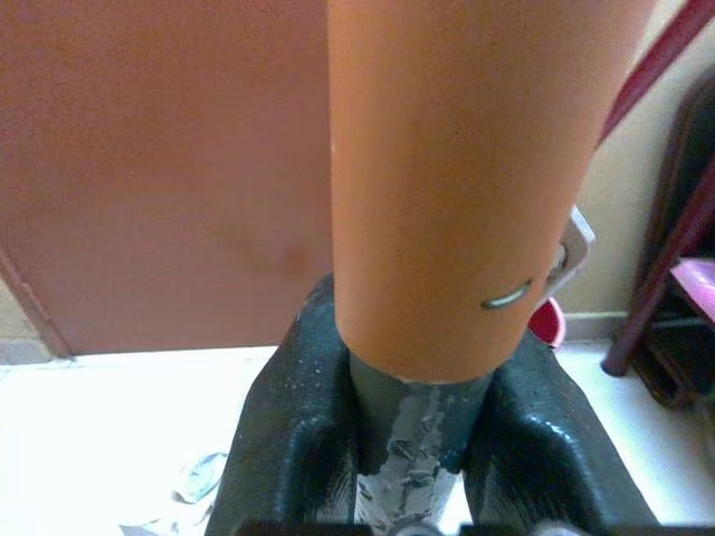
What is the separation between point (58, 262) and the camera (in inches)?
35.63

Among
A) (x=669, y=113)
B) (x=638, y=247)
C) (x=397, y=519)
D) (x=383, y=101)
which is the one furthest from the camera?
(x=638, y=247)

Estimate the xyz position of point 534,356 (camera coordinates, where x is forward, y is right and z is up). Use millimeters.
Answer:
(70, 26, -14)

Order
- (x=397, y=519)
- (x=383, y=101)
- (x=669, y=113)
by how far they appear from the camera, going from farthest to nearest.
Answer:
(x=669, y=113) → (x=397, y=519) → (x=383, y=101)

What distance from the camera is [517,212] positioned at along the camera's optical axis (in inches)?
2.11

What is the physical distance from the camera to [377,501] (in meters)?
0.078

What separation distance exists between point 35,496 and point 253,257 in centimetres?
58.5

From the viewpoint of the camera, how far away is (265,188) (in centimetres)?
84.4

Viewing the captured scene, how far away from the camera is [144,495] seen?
2.715ft

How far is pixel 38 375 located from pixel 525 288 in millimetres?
1253

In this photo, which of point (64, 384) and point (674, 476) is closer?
point (674, 476)

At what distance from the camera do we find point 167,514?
805 millimetres

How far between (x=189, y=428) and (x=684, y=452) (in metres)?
0.958

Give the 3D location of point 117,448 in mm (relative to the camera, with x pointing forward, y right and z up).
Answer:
(893, -480, -353)

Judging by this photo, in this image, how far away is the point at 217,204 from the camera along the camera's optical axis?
855 millimetres

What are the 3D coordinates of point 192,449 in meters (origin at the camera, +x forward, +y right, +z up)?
(0.877, -0.327, -0.349)

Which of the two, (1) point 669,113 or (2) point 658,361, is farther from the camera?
(2) point 658,361

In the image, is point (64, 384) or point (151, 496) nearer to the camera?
point (151, 496)

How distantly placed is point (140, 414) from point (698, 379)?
3.639 ft

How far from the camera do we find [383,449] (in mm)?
68

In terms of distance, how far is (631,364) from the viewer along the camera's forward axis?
1.014m

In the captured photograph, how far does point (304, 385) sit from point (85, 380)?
1164 mm
